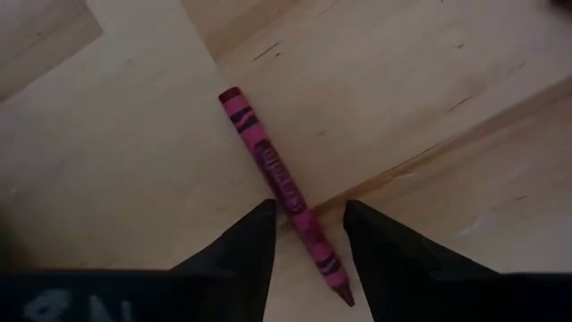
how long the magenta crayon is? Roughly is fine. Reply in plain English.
Along its longest axis, the magenta crayon measures 9 cm.
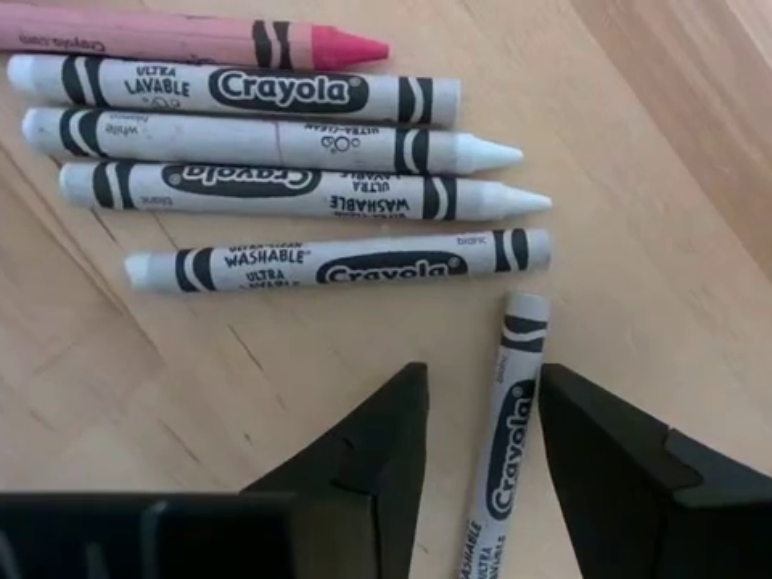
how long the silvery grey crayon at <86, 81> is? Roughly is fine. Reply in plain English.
Along its longest axis, the silvery grey crayon at <86, 81> measures 8 cm.
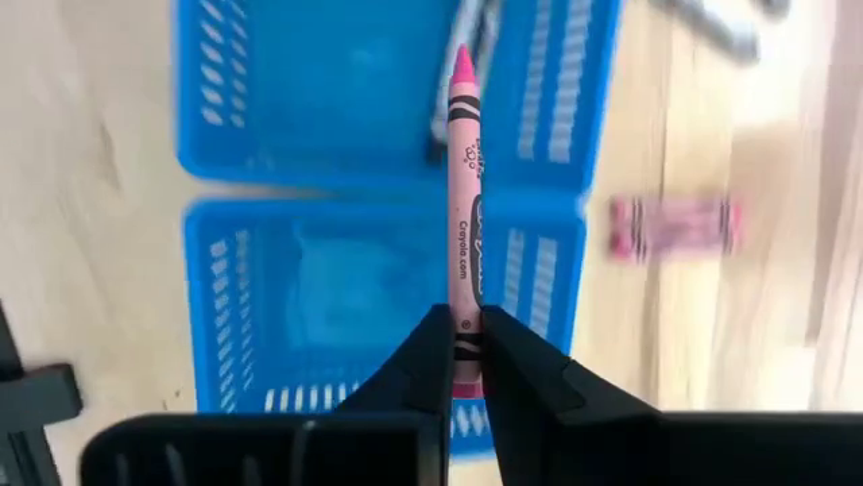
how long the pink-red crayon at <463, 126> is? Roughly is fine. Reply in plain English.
Along its longest axis, the pink-red crayon at <463, 126> measures 9 cm.
